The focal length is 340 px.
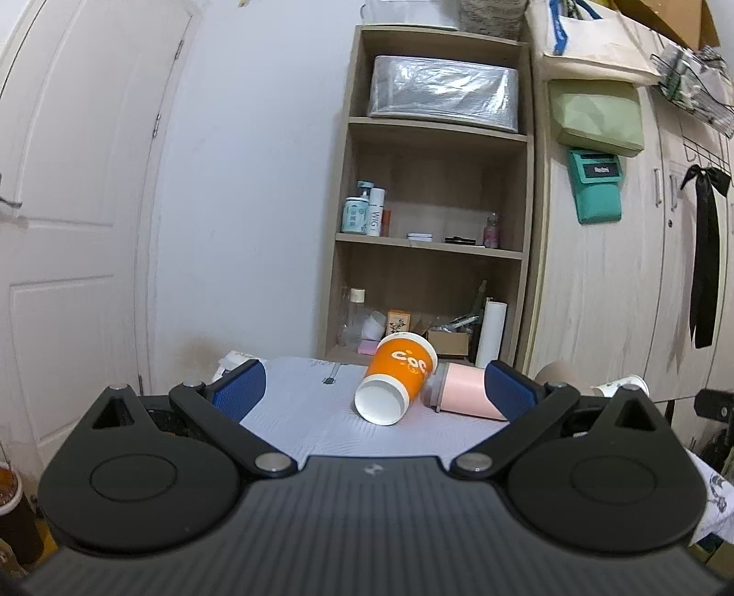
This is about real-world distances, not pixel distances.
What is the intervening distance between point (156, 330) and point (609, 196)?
1735mm

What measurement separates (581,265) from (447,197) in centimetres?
50.4

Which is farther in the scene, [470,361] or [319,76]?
[319,76]

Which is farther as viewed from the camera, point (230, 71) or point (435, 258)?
point (230, 71)

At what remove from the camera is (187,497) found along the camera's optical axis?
1.78 inches

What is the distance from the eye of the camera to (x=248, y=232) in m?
1.248

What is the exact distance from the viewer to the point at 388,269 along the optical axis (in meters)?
1.116

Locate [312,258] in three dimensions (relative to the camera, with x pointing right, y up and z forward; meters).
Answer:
(-0.214, 0.093, 1.226)

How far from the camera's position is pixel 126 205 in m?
1.071

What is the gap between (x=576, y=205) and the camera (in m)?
0.709

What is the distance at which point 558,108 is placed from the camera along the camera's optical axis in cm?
63.2

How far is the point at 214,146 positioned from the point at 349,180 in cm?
72.3

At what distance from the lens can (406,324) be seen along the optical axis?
3.397 ft

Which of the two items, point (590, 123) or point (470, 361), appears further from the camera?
point (470, 361)

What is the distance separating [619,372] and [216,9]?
7.291 ft

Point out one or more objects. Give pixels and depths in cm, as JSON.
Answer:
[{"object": "orange cup", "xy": [397, 378], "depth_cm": 38.2}]

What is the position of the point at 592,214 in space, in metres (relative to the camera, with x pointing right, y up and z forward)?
(0.532, 0.168, 0.688)

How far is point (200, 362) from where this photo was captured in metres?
1.315
